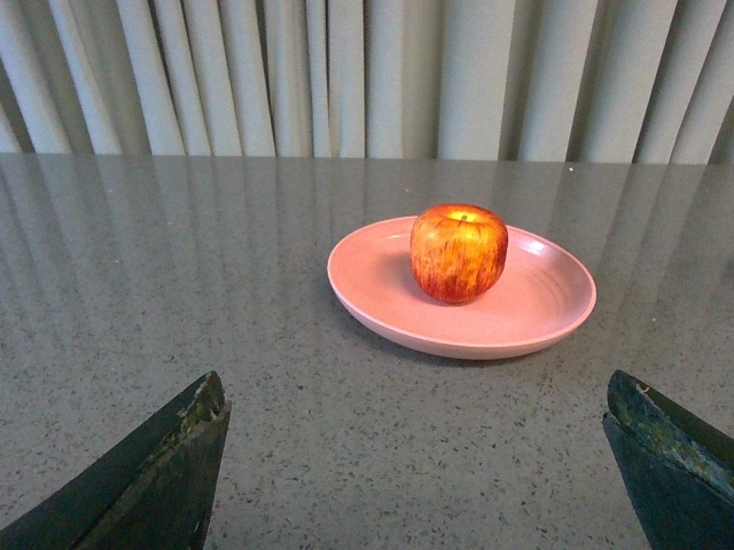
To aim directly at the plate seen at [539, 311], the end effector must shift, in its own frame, down.
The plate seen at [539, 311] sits 10 inches from the gripper's fingertips.
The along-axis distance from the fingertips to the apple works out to 8 inches.
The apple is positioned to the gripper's right.
